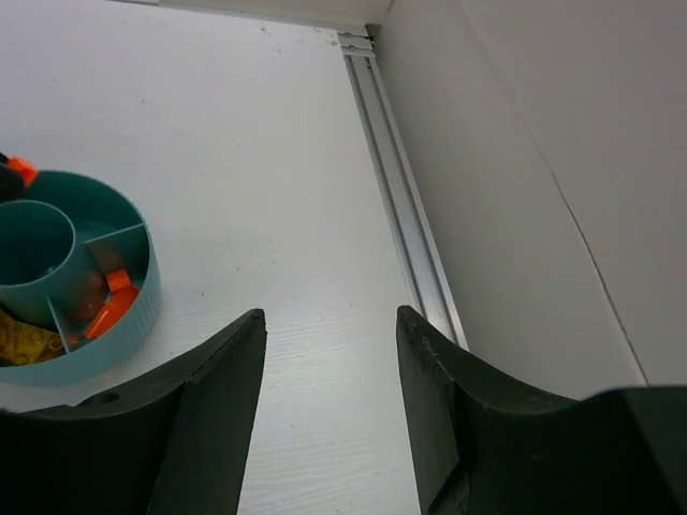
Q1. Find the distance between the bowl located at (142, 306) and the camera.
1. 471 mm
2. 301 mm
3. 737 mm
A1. 2

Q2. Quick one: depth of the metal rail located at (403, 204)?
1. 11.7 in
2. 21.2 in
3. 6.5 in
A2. 2

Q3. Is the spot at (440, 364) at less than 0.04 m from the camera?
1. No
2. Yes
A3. 1

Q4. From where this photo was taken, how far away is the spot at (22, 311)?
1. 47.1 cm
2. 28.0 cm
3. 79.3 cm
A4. 2

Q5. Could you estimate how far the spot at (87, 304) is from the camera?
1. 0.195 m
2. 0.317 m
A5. 2

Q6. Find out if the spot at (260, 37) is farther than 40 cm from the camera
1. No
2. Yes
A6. 2

